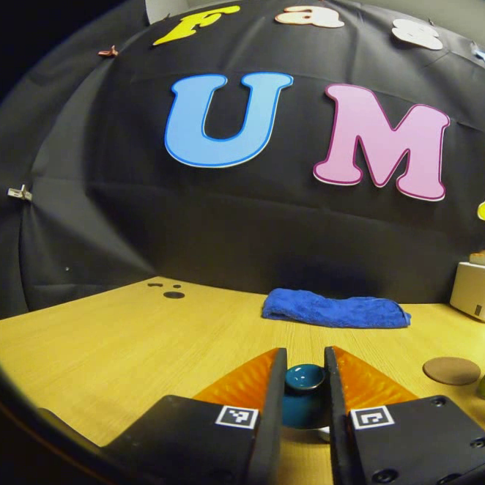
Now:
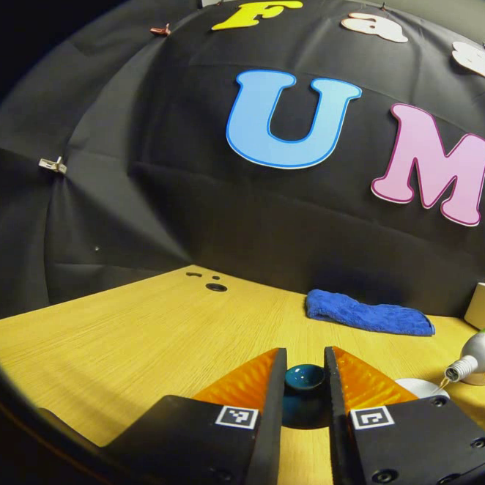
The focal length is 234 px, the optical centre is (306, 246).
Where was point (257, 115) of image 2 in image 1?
[192, 119]
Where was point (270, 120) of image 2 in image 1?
[204, 122]
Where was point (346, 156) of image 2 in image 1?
[284, 145]
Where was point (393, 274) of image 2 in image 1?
[356, 263]
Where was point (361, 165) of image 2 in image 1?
[301, 151]
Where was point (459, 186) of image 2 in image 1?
[414, 159]
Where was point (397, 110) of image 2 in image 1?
[332, 90]
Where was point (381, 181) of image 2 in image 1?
[323, 164]
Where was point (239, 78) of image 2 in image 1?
[175, 86]
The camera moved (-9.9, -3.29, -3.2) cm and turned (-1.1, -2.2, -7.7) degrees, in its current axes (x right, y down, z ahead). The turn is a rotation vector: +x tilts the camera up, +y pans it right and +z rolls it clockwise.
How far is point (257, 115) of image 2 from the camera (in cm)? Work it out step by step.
Match in image 1: (192, 119)
Lens distortion: too large to triangulate
Estimated depth ≈ 51.2 cm
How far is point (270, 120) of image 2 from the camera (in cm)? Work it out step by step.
Match in image 1: (204, 122)
Lens distortion: too large to triangulate
Estimated depth ≈ 52.1 cm
